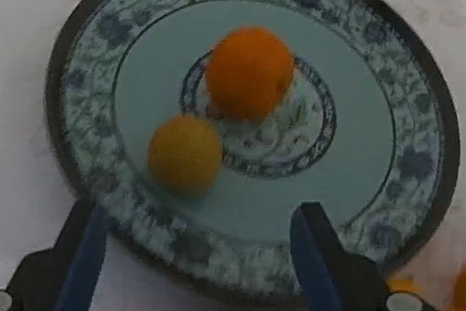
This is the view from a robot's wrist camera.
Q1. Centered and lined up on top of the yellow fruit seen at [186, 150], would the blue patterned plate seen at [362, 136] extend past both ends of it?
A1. Yes

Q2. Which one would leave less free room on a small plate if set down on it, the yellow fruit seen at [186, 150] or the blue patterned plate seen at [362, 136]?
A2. The blue patterned plate

